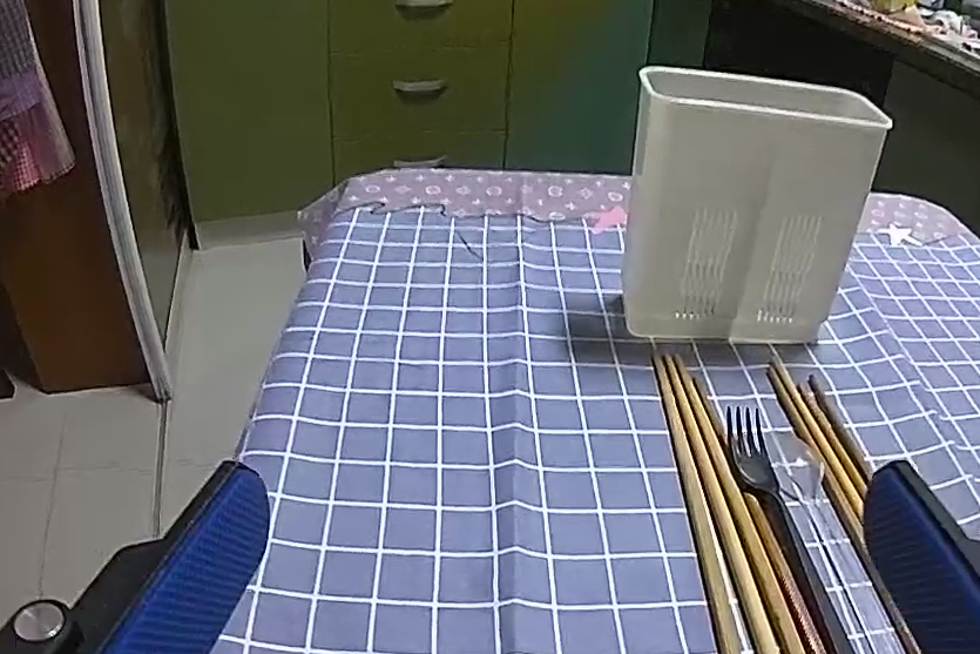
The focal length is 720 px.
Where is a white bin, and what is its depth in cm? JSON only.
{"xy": [749, 193], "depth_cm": 40.3}
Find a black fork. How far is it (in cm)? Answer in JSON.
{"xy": [749, 457], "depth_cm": 37.0}
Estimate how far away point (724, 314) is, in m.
0.452
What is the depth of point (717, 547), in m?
0.321
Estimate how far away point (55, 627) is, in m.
0.062
